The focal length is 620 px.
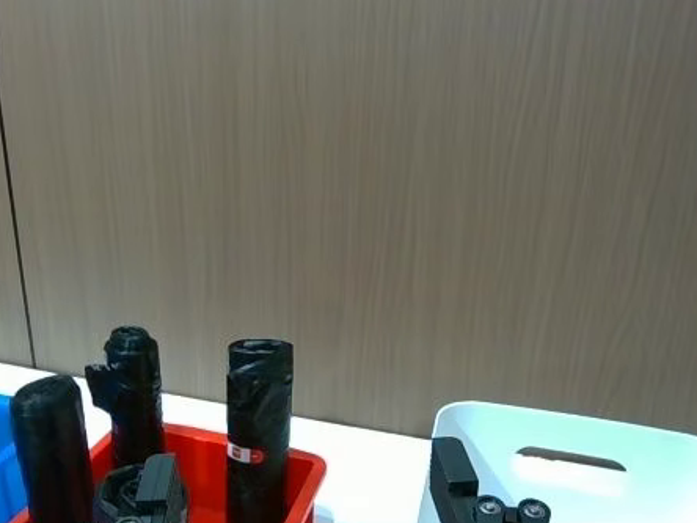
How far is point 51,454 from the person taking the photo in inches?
13.53

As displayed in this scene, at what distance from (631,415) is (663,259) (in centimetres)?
14.6

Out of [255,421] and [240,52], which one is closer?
[255,421]

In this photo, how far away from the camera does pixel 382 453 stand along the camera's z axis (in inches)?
23.56

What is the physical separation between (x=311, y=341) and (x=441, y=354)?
0.13 m

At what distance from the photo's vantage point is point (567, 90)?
0.51 metres

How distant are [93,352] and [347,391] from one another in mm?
298

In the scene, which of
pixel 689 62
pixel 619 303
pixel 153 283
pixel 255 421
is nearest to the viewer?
pixel 255 421

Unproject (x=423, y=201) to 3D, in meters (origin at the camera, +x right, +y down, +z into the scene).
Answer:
(0.065, -0.053, 0.559)

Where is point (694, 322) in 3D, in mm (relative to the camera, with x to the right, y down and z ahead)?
(287, 51, 540)

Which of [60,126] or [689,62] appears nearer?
[689,62]

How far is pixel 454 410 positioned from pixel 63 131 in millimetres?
471

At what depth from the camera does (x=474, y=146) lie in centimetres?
53.7

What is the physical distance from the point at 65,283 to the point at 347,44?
1.320 feet

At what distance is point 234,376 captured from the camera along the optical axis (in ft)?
1.34

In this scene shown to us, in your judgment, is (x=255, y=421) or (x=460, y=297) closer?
(x=255, y=421)

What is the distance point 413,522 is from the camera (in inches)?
19.98

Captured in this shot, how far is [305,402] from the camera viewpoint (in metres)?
0.65

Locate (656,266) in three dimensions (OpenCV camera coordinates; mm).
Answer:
(253, 4, 534)

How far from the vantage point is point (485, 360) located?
1.935ft

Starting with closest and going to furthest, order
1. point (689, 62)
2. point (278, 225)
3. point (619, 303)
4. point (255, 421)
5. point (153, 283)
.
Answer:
point (255, 421)
point (689, 62)
point (619, 303)
point (278, 225)
point (153, 283)

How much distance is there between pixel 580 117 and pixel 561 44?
0.06 m

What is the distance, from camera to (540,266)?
0.55m
